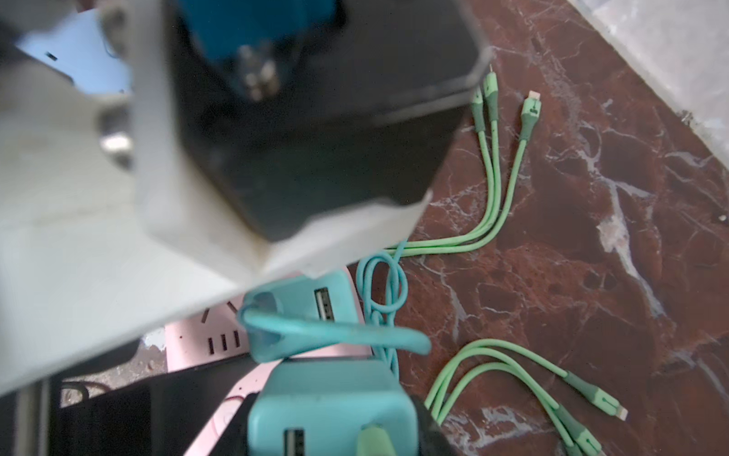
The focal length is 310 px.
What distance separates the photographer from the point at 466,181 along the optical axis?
0.712 ft

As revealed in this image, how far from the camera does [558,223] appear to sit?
222mm

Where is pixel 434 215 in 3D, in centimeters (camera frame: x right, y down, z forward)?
(4.4, -0.7, 20.8)

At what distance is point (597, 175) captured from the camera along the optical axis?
0.767ft

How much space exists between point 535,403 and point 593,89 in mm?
210

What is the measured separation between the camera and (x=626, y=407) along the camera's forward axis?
0.204 meters

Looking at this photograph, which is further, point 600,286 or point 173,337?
point 600,286

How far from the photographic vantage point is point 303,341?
0.104m

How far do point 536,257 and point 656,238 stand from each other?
0.086 m

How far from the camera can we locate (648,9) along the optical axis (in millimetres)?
265

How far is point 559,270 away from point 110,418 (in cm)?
23.7

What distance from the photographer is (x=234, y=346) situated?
0.142 meters

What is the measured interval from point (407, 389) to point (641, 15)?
320mm

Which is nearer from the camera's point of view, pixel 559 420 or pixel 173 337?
pixel 173 337

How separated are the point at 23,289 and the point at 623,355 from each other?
0.910 ft

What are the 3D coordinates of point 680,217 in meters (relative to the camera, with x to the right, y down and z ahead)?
(0.211, -0.007, 0.237)

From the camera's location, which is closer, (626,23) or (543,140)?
(543,140)

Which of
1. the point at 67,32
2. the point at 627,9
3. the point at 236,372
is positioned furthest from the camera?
the point at 627,9

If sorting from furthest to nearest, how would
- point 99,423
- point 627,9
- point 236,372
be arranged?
point 627,9 > point 236,372 > point 99,423

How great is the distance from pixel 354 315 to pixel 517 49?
0.769 ft

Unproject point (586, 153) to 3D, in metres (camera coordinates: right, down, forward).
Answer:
(0.153, -0.049, 0.236)

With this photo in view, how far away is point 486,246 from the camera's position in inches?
8.28

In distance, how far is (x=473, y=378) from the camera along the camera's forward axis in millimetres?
192
